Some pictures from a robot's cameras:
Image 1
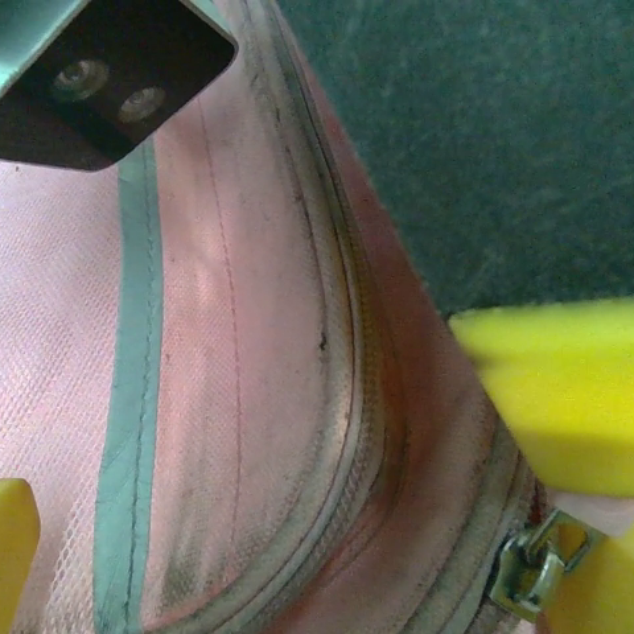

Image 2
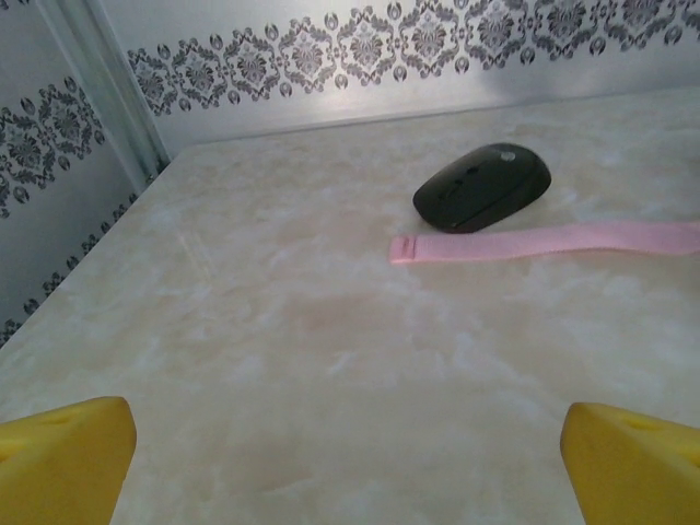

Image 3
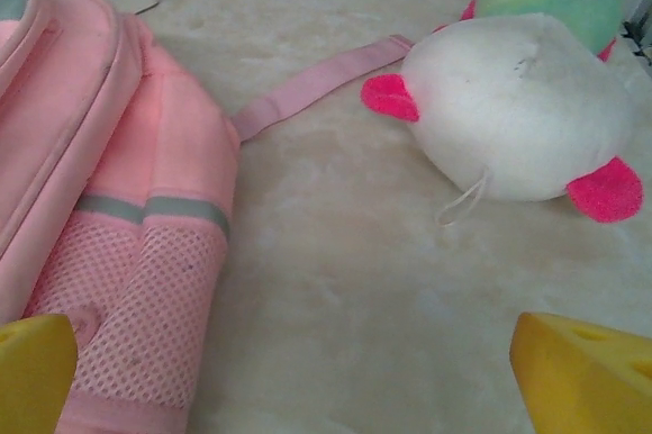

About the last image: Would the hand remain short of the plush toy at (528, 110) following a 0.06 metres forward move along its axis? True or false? True
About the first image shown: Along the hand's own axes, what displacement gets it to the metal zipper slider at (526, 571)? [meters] right by 0.040, down by 0.002, back by 0.011
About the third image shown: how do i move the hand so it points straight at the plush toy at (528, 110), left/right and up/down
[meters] right by 0.113, up by 0.006
